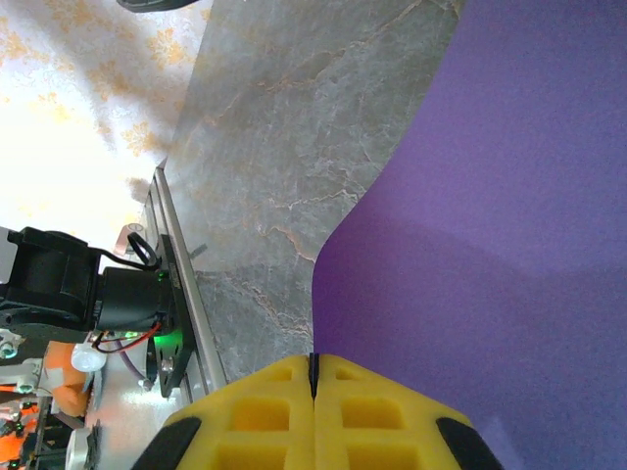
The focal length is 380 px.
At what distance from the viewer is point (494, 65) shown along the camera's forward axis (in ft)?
0.401

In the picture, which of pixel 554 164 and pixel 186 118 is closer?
pixel 554 164

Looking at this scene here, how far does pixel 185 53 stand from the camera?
0.573 m

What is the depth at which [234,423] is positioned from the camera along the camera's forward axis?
6.8 centimetres

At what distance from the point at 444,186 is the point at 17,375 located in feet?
4.534

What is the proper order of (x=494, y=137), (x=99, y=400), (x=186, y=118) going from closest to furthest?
(x=494, y=137)
(x=186, y=118)
(x=99, y=400)

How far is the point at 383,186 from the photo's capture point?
15.7 cm

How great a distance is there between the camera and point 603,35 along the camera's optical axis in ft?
0.317

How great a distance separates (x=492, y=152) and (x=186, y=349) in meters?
0.287

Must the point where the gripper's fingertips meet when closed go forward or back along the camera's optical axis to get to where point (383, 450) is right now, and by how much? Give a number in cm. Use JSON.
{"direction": "back", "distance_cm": 3.5}

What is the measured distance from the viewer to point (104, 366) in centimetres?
71.0

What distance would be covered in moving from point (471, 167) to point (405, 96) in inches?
1.97

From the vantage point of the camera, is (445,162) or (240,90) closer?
(445,162)

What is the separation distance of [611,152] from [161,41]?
23.95 inches

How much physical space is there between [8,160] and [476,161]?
66.1 cm

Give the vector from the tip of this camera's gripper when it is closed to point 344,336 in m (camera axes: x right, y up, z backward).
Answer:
(0.011, -0.008, -0.066)

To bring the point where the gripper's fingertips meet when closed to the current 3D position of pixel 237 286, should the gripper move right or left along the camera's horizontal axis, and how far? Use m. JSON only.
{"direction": "left", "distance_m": 0.056}

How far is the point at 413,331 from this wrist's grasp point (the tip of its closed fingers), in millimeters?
49

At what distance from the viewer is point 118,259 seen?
388 mm

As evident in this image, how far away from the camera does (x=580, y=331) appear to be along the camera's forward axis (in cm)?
8.9

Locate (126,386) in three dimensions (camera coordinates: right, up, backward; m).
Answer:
(-0.260, -0.211, -0.517)

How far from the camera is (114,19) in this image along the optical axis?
519 millimetres

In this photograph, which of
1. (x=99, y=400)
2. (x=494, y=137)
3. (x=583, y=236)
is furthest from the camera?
(x=99, y=400)

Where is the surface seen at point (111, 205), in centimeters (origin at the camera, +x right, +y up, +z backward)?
(-34.5, 4.5, -63.7)

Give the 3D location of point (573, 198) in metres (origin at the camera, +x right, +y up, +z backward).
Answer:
(0.065, 0.008, -0.096)

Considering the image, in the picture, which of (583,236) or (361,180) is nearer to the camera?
(583,236)

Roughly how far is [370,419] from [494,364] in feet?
0.164
